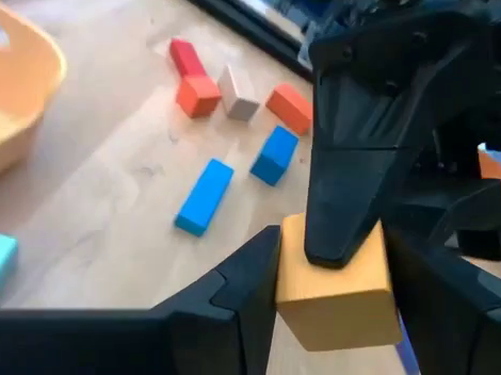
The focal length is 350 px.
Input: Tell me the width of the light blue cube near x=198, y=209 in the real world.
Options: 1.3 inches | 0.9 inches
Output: 0.9 inches
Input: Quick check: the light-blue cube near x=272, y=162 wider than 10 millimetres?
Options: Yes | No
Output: Yes
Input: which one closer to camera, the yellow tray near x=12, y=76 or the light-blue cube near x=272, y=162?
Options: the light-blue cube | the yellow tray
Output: the yellow tray
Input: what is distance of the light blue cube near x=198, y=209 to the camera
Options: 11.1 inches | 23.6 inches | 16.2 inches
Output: 11.1 inches
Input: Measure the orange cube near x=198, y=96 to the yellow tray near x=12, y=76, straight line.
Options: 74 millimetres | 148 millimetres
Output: 148 millimetres
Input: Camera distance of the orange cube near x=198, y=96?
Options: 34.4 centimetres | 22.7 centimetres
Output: 34.4 centimetres
